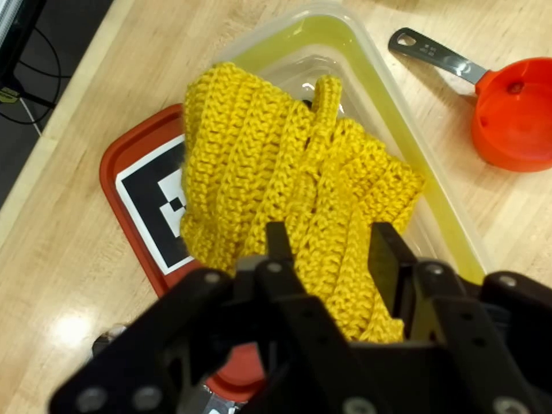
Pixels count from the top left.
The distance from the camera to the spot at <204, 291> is 11 centimetres.
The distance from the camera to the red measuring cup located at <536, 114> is 31 centimetres.
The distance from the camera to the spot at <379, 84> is 29 centimetres.
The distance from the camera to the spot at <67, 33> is 115 centimetres.
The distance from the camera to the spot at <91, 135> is 36 centimetres.
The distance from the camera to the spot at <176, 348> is 9 centimetres.
